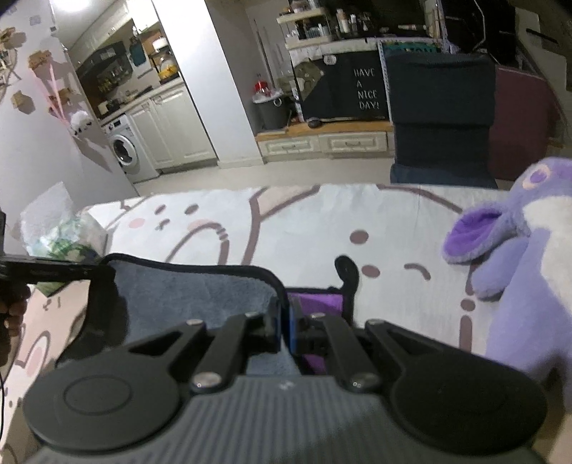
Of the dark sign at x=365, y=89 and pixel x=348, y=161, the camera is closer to the dark sign at x=365, y=89.
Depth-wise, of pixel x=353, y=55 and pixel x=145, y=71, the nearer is pixel x=353, y=55.
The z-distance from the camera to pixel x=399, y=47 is 117 cm.
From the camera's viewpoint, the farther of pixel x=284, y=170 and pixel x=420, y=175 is pixel x=284, y=170.
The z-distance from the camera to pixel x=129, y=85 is 234 cm.
